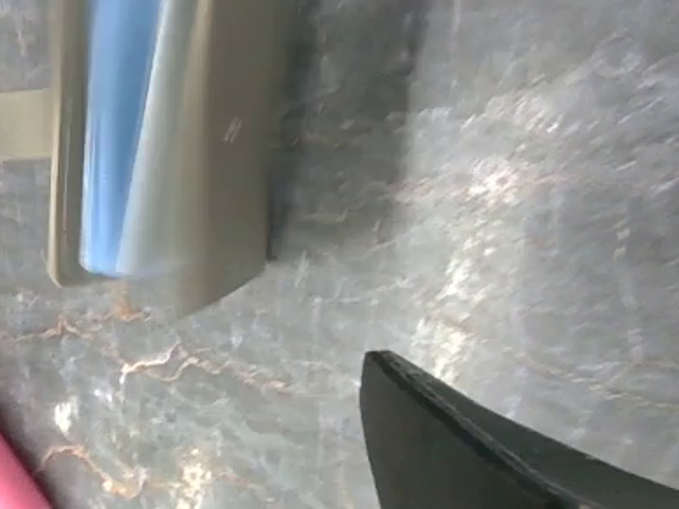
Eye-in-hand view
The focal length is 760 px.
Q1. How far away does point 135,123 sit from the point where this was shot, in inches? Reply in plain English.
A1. The distance from the camera to point 135,123 is 8 in.

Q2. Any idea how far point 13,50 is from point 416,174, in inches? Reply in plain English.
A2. From point 13,50 to point 416,174 it is 8 in.

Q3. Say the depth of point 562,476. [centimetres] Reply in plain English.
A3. The depth of point 562,476 is 9 cm.

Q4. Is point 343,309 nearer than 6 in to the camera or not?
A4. nope

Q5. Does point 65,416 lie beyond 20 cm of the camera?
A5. yep

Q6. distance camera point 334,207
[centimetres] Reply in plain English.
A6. The range from the camera to point 334,207 is 26 cm.

